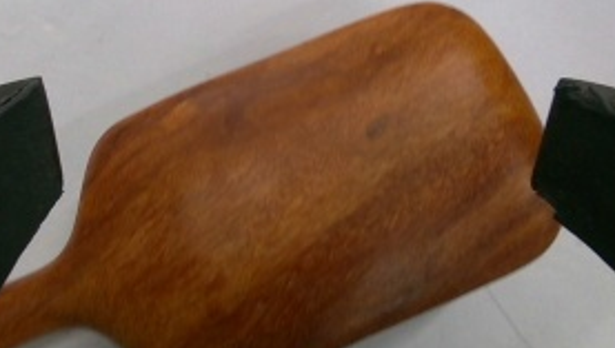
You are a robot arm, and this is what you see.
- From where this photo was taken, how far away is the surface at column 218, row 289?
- roughly 12.2 cm
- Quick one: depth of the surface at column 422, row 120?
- roughly 13.0 cm
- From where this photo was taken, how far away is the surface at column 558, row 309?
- roughly 18.7 cm
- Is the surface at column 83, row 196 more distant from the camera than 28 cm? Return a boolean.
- false
